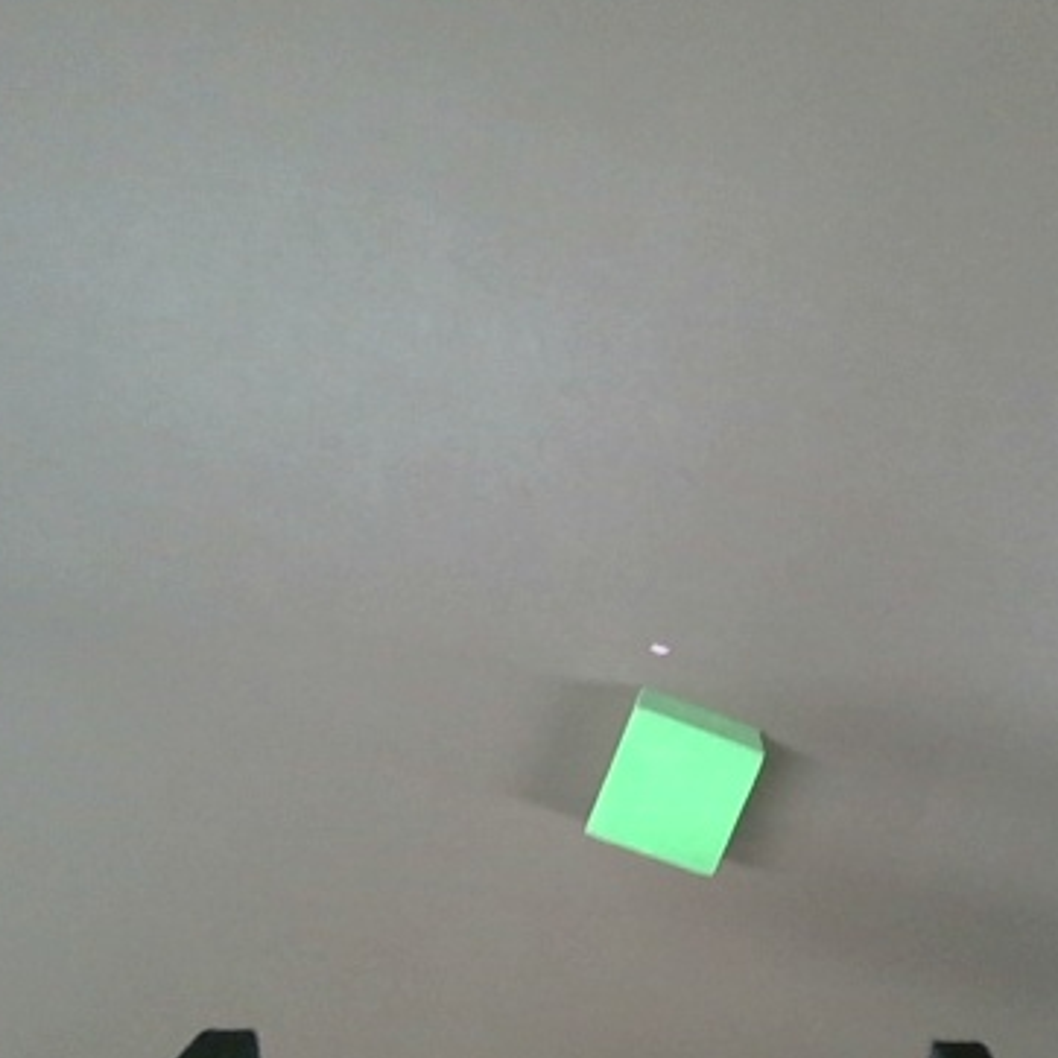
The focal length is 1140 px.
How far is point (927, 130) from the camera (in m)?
0.509
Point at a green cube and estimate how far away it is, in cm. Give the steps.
Position in the image: (688, 761)
Edge pixels: (616, 760), (741, 809)
Apparent size = √((741 - 616)² + (809 - 760)²) = 134 px
Actual size ≈ 5.8 cm
Depth = focal length · actual size / apparent size = 1140 · 5.8 / 134 = 49.3 cm
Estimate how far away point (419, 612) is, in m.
0.544
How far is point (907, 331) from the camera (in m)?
0.520
